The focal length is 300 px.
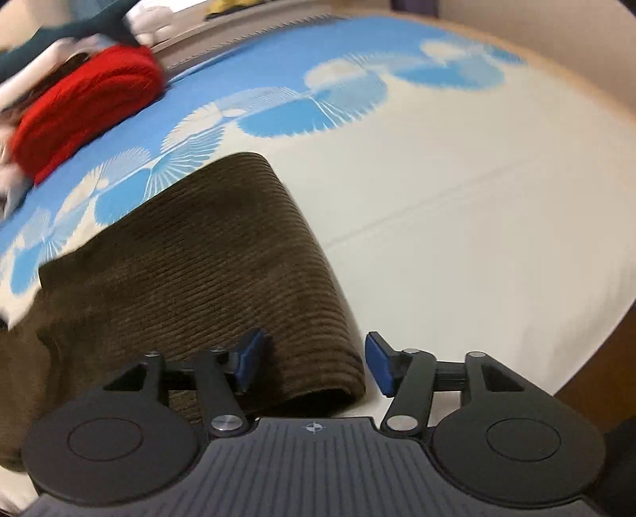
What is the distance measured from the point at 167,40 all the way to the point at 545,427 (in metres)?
1.559

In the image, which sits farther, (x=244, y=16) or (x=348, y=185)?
(x=244, y=16)

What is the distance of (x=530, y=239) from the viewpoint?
23.6 cm

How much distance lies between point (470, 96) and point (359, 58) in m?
0.313

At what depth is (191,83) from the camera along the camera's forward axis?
0.754m

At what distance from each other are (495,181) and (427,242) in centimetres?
13.0

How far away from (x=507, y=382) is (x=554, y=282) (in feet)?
0.682

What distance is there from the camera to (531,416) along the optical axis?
0.165ft

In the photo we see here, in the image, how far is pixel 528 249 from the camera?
0.758ft

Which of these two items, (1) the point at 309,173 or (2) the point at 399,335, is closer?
(2) the point at 399,335

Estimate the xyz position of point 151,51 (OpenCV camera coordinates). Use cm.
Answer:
(-64.7, -84.3, 79.5)

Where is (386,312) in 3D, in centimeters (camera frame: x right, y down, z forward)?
(5.5, 3.5, 23.0)

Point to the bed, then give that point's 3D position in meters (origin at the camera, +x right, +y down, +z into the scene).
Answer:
[476,238], at (0.150, -0.028, 0.251)

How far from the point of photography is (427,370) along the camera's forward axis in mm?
84

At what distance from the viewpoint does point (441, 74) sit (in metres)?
0.468

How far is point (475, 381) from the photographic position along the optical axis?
0.072 meters

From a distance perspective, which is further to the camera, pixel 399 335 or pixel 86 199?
pixel 86 199

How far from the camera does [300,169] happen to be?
0.357 meters
